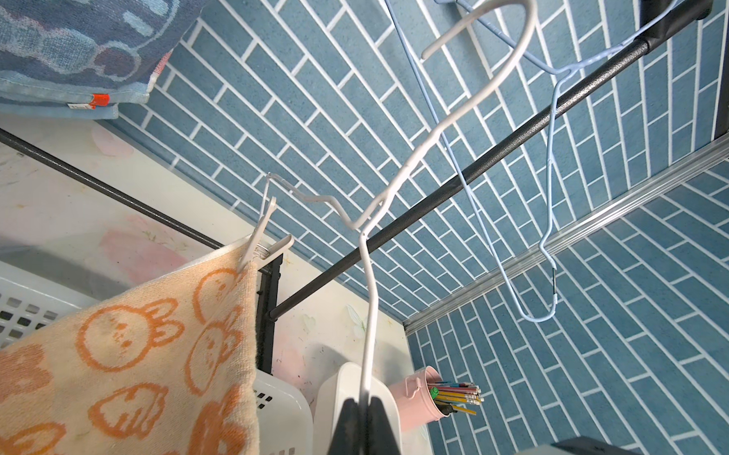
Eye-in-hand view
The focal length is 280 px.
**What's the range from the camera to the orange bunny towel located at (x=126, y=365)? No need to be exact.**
195 millimeters

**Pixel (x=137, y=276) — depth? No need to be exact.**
338 millimeters

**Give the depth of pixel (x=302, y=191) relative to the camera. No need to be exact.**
576 millimeters

